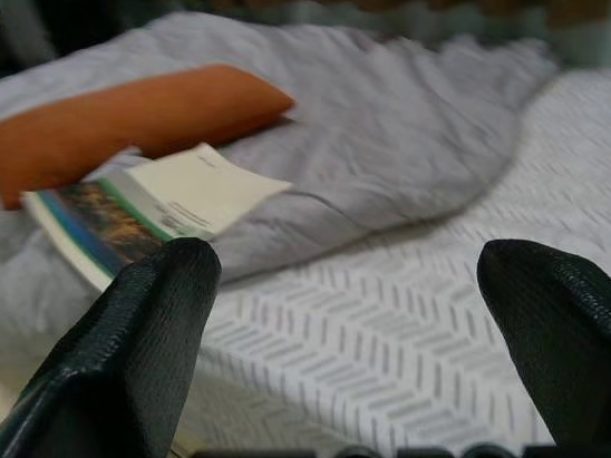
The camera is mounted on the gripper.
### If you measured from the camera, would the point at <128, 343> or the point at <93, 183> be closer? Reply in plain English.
The point at <128, 343> is in front.

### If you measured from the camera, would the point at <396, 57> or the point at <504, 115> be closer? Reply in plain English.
The point at <504, 115> is in front.

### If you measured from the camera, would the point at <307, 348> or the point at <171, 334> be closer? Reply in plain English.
The point at <171, 334> is in front.

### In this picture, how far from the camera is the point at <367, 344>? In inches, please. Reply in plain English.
I'd say 17.8 in.

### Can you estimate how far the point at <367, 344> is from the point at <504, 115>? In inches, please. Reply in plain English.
Somewhere around 20.9 in.

